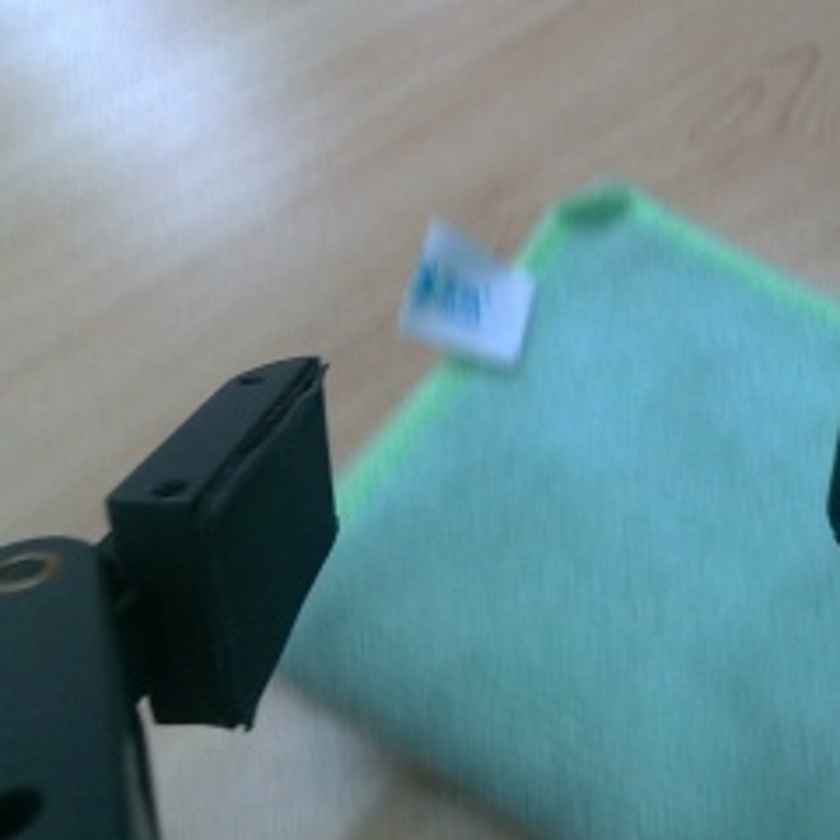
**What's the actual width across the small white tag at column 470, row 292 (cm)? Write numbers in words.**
three centimetres

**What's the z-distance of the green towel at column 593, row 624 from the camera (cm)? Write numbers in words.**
fourteen centimetres

